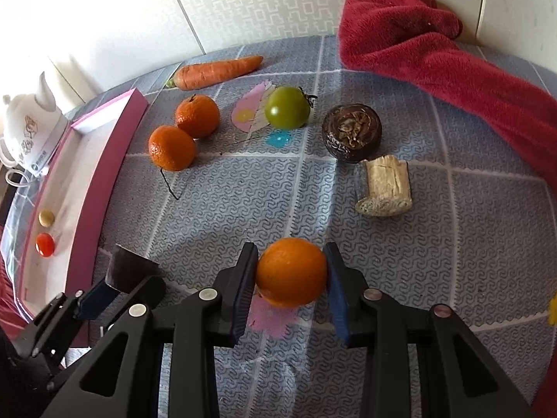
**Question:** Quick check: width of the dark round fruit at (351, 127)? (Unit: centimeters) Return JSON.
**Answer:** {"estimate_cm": 3.9}

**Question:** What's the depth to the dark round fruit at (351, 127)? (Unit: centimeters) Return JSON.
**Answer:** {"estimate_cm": 14.3}

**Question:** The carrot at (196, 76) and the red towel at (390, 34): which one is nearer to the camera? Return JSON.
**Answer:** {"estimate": "red towel"}

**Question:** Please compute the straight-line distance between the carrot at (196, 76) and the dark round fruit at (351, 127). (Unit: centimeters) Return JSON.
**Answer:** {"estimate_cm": 18.0}

